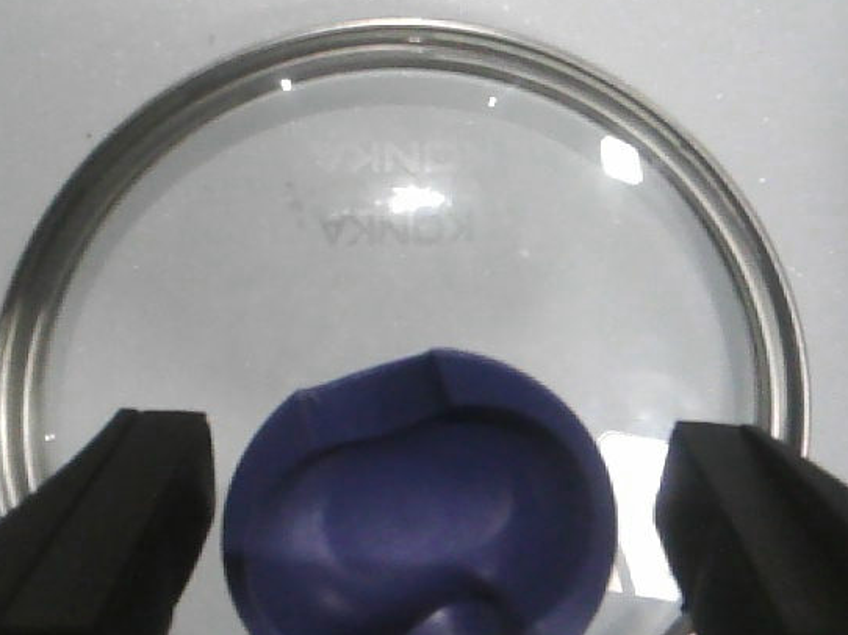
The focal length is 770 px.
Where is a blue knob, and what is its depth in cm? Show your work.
Pixel: (423, 524)
Edges: (225, 571), (610, 485)
Apparent span = √((610 − 225)² + (571 − 485)²) = 394 px
True span ≈ 6.1 cm
Depth = focal length × true span ÷ apparent span = 770 × 6.1 ÷ 394 = 11.9 cm
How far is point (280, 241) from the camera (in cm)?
17.0
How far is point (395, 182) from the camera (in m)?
0.170
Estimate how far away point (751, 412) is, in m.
0.180
